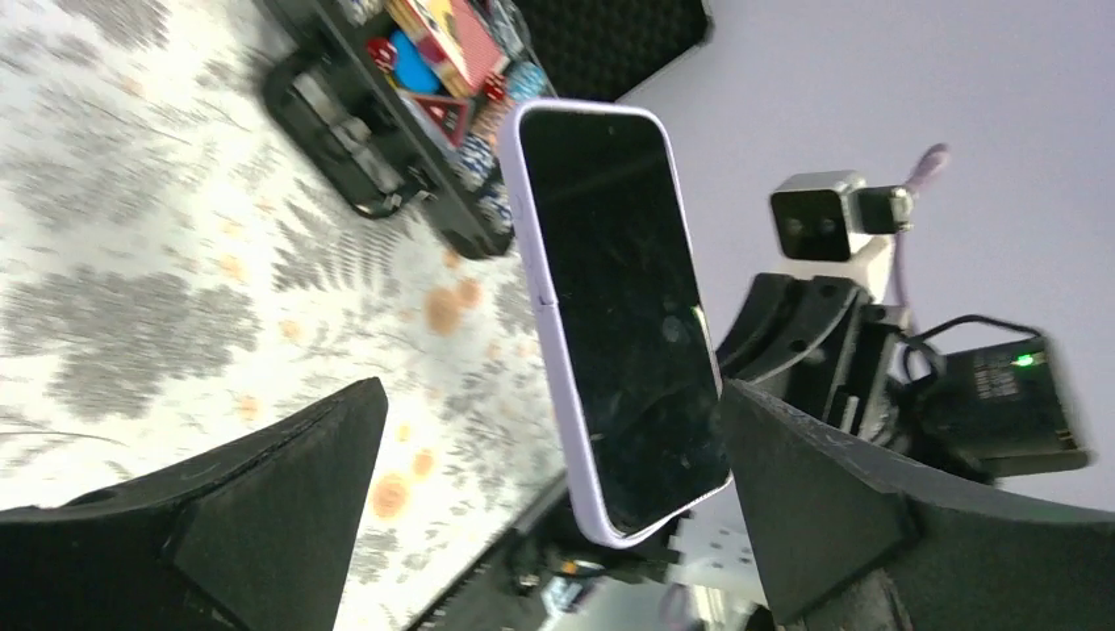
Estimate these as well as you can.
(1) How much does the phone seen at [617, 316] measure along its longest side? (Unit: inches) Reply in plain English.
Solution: The true length of the phone seen at [617, 316], not its pixel size, is 5.9 inches.
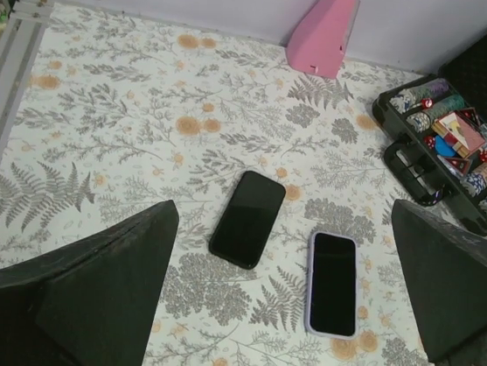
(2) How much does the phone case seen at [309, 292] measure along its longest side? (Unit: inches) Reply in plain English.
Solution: The true length of the phone case seen at [309, 292], not its pixel size, is 5.8 inches.
